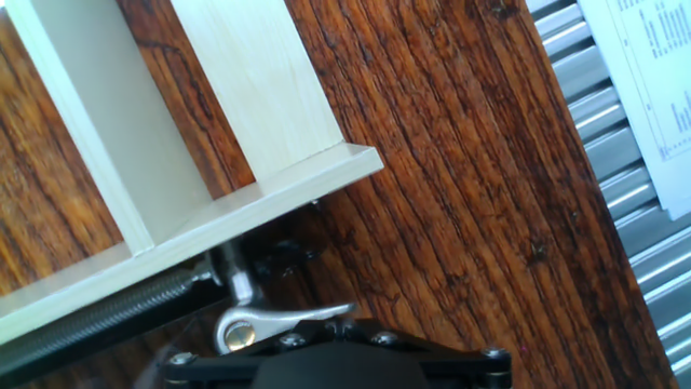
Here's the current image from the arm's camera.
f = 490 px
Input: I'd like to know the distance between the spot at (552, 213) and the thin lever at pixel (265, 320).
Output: Around 31 centimeters.
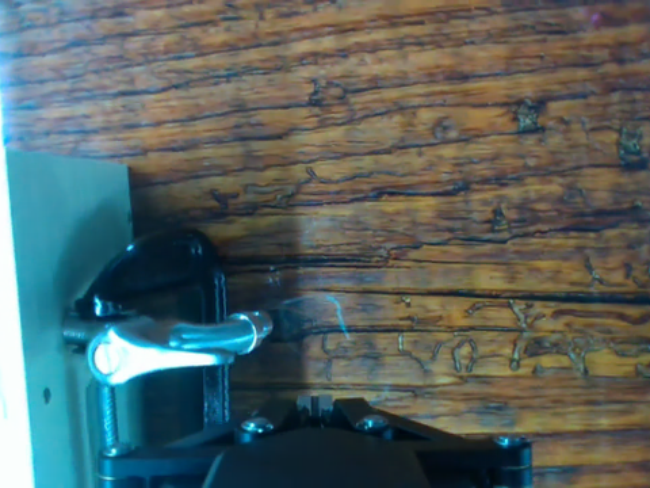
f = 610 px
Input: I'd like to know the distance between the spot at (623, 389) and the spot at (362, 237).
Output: Around 16 centimeters.
